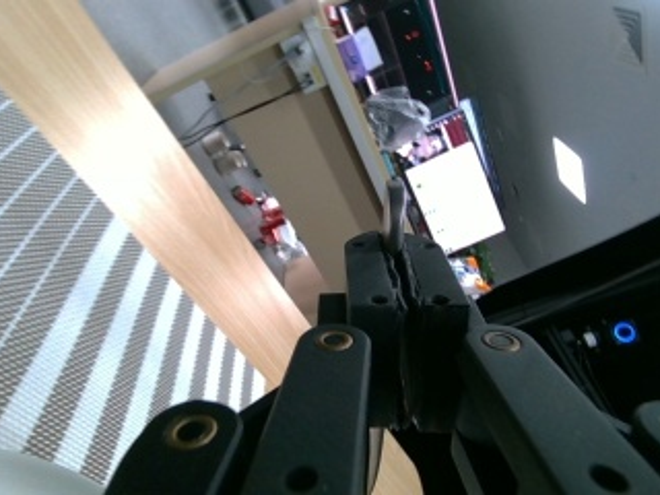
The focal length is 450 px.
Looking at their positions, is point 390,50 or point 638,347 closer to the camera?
point 638,347

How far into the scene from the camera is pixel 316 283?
2.296 meters

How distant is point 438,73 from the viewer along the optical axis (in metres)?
1.839

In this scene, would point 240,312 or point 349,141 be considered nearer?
point 240,312

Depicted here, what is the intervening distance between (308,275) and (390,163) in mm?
818

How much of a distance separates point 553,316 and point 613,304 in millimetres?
190

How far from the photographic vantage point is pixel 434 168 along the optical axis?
2.006 meters

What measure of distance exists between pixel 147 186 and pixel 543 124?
4.567 m

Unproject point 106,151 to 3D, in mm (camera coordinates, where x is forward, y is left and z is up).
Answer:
(243, 119, 51)

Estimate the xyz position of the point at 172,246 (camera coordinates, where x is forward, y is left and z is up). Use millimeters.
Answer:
(268, 93, 1)

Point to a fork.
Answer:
(392,213)

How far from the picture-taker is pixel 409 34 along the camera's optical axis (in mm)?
1766

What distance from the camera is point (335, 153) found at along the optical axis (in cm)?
158.2

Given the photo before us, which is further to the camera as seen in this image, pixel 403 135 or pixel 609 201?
pixel 609 201

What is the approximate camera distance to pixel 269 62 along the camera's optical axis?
1.407 metres

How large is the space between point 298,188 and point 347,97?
395 mm

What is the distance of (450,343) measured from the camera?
0.262 feet

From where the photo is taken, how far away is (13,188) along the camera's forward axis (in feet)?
0.584
